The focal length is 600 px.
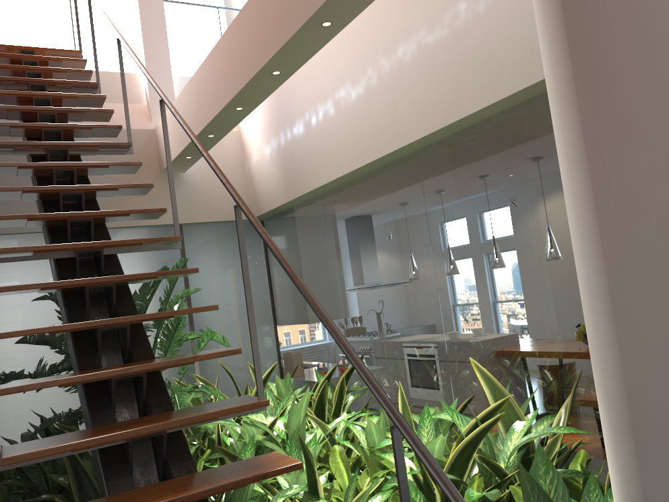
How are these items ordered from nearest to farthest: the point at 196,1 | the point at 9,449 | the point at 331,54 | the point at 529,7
the point at 9,449
the point at 529,7
the point at 331,54
the point at 196,1

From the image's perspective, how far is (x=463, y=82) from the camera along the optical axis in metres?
2.91

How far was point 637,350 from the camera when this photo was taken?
1.34 meters

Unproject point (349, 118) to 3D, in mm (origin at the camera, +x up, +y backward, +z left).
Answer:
(845, -3829, -95)

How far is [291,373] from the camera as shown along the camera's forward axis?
207 inches

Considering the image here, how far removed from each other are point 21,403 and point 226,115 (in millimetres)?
2655

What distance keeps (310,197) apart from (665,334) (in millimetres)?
3497

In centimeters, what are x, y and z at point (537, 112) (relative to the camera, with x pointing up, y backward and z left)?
(63, -272, -92)

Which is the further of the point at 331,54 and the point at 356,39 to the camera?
the point at 331,54

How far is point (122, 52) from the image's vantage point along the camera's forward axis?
642 centimetres

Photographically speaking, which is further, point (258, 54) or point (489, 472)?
point (258, 54)

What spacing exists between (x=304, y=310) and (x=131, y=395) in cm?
287

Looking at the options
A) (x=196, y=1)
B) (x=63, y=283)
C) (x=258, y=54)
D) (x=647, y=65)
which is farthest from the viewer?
(x=196, y=1)

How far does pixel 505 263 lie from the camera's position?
9.72ft

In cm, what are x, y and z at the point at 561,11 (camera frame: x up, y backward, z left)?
(57, -143, -54)

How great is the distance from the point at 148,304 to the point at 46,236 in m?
1.19

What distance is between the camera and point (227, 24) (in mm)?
7013

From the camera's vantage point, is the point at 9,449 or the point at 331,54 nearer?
the point at 9,449

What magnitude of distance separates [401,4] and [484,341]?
1.88 meters

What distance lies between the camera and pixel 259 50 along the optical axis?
10.2 feet

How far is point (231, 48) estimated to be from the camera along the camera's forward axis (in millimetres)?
3437

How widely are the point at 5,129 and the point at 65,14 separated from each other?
3495 mm

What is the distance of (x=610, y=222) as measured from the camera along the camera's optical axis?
1369mm
